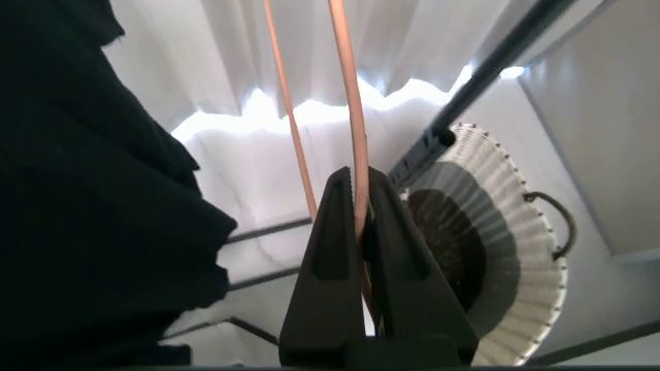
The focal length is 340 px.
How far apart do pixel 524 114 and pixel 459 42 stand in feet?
1.565

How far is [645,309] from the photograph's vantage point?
117.7cm

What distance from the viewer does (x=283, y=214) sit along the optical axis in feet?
3.726

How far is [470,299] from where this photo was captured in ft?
3.122

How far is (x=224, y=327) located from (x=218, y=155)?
56.0 centimetres

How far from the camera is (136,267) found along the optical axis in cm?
39.0

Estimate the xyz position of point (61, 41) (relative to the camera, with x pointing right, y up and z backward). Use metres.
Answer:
(-0.247, 0.137, -0.306)

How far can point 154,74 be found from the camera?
2.887 feet

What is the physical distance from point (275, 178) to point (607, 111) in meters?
1.142

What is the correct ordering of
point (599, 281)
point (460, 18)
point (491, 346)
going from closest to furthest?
point (491, 346) → point (460, 18) → point (599, 281)

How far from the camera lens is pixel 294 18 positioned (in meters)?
0.818

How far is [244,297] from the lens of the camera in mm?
1042

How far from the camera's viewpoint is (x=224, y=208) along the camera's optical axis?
111.3cm

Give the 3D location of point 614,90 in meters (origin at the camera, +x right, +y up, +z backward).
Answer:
(0.933, 0.318, -1.060)

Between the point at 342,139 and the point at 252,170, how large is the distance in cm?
34.4

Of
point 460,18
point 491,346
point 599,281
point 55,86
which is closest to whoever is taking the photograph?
point 55,86

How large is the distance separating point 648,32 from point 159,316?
139.9cm

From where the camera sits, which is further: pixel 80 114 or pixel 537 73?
pixel 537 73

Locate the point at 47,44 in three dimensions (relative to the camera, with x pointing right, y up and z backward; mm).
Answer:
(-247, 127, -291)

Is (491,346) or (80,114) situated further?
(491,346)

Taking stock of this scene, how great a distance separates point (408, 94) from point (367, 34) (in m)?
0.398

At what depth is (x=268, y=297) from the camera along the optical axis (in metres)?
1.052

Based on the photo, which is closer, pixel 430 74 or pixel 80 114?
pixel 80 114
